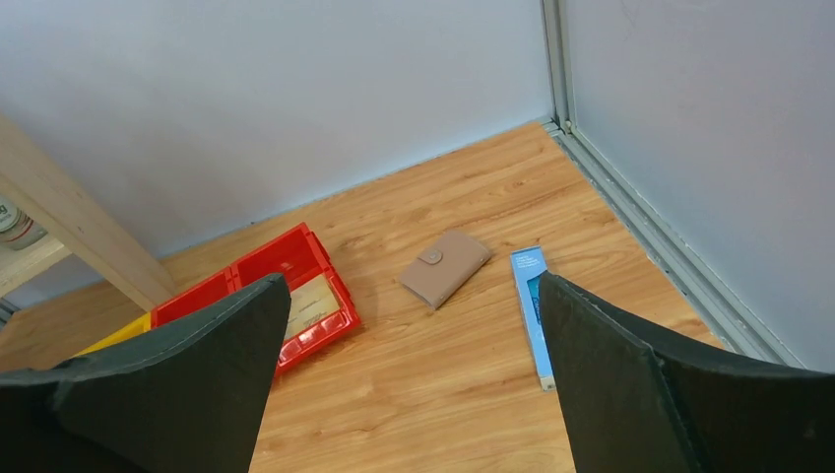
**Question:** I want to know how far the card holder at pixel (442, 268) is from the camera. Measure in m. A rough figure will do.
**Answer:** 0.55 meters

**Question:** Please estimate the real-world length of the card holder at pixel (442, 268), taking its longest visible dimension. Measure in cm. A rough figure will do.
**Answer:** 11 centimeters

